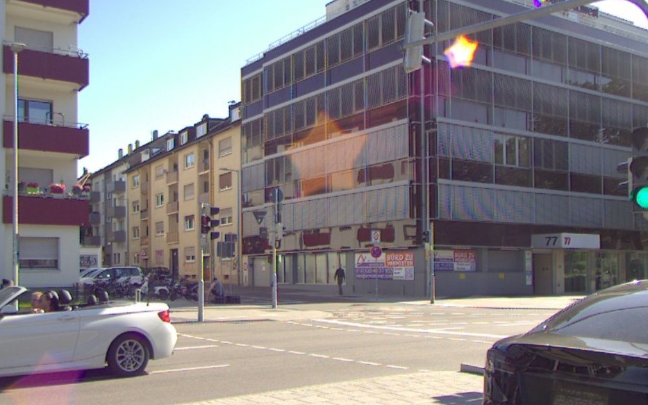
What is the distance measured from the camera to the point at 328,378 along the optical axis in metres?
8.11

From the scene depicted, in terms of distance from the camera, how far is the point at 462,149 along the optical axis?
40337mm

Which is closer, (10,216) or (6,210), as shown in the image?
(10,216)

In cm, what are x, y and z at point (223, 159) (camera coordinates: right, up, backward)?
(-823, 338, -5544)

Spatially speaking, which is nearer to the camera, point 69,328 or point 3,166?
point 69,328

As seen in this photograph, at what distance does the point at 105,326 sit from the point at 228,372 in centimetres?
186

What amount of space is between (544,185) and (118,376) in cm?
3912

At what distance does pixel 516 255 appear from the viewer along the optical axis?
145ft

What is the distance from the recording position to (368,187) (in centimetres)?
4101

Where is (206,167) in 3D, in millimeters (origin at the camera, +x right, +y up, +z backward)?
(-10005, 2860, -57535)

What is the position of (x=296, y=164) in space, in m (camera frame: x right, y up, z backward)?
(-1.99, 2.40, -46.67)

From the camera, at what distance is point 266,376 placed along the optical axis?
8946 millimetres

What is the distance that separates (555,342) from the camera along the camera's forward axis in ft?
12.2

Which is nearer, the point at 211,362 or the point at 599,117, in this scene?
the point at 211,362

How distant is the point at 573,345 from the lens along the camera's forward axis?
359cm

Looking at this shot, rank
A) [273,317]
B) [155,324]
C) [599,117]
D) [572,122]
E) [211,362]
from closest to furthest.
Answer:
1. [155,324]
2. [211,362]
3. [273,317]
4. [572,122]
5. [599,117]

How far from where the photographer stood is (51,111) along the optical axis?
1069 inches

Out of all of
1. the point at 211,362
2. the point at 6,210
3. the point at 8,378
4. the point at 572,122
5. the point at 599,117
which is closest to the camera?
the point at 8,378

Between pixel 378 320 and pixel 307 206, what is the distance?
2614 cm

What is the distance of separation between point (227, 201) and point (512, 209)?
22244mm

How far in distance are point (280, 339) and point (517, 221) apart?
31.4 meters

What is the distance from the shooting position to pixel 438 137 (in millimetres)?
39368

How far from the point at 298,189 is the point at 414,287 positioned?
11663mm
